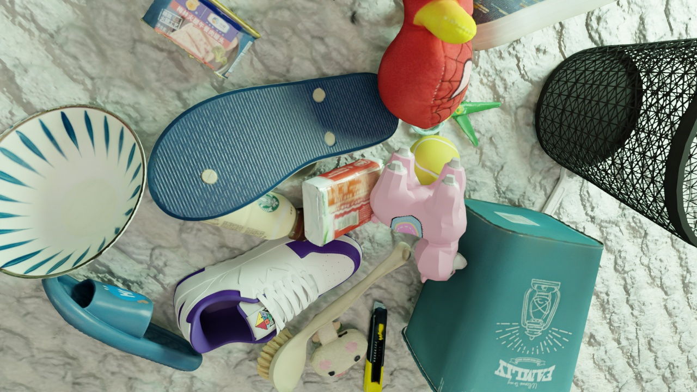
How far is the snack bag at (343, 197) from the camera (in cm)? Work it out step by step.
Edges: (381, 160), (308, 240)
Real span across the view ≈ 12.9 cm
Span in the image = √((381 − 308)² + (240 − 160)²) = 108 px
Focal length ≈ 500 px
Distance = focal length × real span / span in the image = 500 × 12.9 / 108 = 59.7 cm
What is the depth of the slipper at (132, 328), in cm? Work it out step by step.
Edges: (53, 305), (201, 354)
Real span across the view ≈ 18.1 cm
Span in the image = √((201 − 53)² + (354 − 305)²) = 156 px
Distance = focal length × real span / span in the image = 500 × 18.1 / 156 = 58.0 cm
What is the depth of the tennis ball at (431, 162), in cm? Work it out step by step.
Edges: (418, 179), (454, 144)
Real span across the view ≈ 6.2 cm
Span in the image = √((454 − 418)² + (179 − 144)²) = 50 px
Distance = focal length × real span / span in the image = 500 × 6.2 / 50 = 62.0 cm
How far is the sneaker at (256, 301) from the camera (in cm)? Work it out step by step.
Edges: (179, 327), (362, 251)
Real span across the view ≈ 23.9 cm
Span in the image = √((362 − 179)² + (327 − 251)²) = 198 px
Distance = focal length × real span / span in the image = 500 × 23.9 / 198 = 60.4 cm
